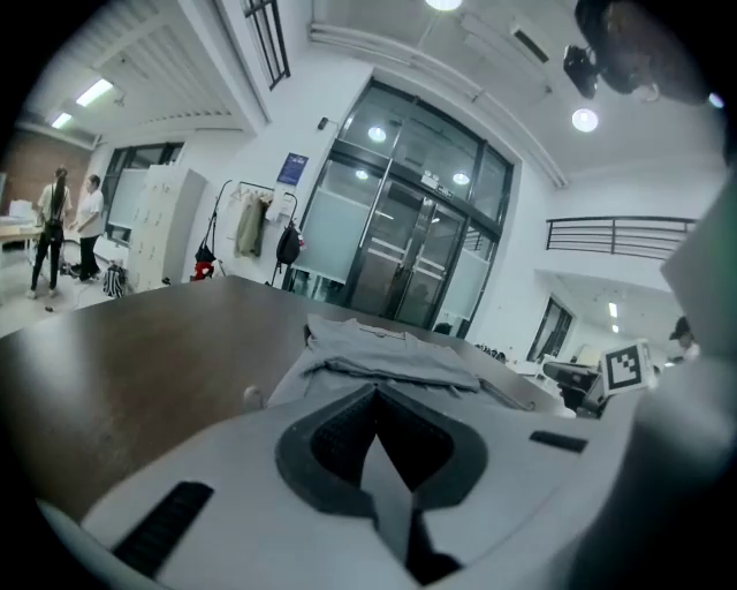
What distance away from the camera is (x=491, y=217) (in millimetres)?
2978

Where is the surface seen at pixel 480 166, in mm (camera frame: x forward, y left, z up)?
(2581, -2111, 2544)

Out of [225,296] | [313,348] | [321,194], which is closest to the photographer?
[313,348]

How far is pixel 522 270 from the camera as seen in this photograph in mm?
2888

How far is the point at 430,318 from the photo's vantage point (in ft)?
9.87

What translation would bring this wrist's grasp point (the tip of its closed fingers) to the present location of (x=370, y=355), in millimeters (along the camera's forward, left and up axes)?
(251, 11, -70)

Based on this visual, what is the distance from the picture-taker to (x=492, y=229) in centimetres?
285.8

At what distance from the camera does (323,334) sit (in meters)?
0.38

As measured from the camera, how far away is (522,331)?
10.511 ft

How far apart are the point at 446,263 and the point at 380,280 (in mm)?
1217

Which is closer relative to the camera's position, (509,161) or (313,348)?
(313,348)

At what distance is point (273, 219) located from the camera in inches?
69.11

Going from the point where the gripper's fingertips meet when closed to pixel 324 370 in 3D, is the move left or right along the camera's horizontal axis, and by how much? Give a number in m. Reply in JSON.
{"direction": "left", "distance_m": 0.084}

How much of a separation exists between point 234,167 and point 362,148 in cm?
186.4

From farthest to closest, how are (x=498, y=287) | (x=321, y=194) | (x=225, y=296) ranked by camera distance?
1. (x=498, y=287)
2. (x=321, y=194)
3. (x=225, y=296)

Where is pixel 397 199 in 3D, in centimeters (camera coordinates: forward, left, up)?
(250.9, -40.7, 153.0)

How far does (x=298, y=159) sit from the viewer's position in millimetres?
1844

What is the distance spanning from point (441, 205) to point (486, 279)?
1.69 m

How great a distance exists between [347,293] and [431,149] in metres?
2.96

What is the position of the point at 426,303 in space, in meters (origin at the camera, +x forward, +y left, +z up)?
(2.963, -0.956, -0.109)

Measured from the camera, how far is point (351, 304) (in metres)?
2.73

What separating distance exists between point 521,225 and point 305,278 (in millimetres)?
4153

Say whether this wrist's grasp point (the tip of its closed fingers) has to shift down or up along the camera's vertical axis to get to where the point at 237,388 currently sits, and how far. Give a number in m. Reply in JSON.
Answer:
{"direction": "down", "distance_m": 0.058}

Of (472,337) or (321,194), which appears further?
(472,337)

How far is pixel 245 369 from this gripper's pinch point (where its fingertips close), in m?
0.21

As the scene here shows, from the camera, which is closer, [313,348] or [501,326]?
[313,348]

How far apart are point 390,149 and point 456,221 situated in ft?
5.46
